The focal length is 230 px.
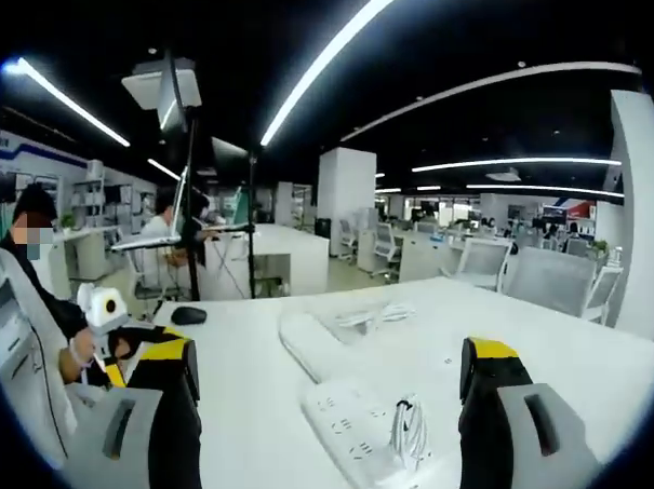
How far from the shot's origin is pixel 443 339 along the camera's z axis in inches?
18.15

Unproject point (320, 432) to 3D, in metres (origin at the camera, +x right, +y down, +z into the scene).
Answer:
(-0.009, 0.240, 0.219)

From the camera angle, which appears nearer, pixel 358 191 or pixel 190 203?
pixel 190 203

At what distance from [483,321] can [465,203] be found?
474.9 cm

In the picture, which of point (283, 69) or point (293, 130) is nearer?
point (283, 69)

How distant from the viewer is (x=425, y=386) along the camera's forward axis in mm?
306

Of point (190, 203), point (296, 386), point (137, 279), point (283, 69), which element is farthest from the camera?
point (283, 69)

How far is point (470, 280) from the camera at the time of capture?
144.4 centimetres

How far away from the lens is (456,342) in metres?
0.438

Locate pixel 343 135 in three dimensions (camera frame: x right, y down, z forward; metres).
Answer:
(0.327, -2.235, 4.299)

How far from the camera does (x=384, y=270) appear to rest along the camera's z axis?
360.6 cm

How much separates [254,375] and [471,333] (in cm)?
51.8

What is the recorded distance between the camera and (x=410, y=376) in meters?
0.342

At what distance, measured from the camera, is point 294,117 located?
367.4 cm

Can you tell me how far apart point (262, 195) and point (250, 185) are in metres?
3.961

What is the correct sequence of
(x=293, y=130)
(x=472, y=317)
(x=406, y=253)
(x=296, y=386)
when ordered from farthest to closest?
(x=293, y=130) → (x=406, y=253) → (x=472, y=317) → (x=296, y=386)

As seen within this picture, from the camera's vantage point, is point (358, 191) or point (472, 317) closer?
point (472, 317)

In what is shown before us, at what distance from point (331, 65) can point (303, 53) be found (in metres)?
0.425

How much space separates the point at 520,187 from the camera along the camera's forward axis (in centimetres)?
319.8

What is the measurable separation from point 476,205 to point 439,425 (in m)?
5.098

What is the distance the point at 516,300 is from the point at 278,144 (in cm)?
541.1

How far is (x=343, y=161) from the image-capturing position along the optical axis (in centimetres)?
464.7

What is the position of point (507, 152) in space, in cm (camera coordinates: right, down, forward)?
(355.5, -181.8, 319.0)
